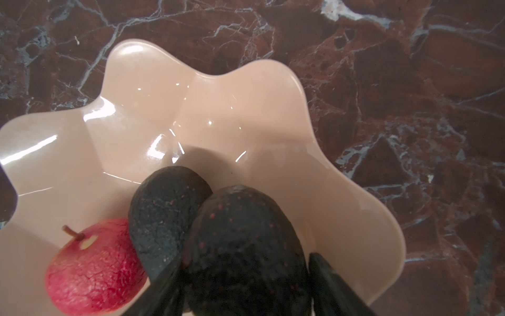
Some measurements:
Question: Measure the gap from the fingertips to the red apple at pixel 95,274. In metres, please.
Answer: Looks like 0.089 m.

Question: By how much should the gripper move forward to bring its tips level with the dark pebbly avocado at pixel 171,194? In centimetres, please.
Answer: Looks like 3.0 cm.

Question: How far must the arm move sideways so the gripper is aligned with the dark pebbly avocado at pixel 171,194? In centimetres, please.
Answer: That's 4.6 cm to the left.

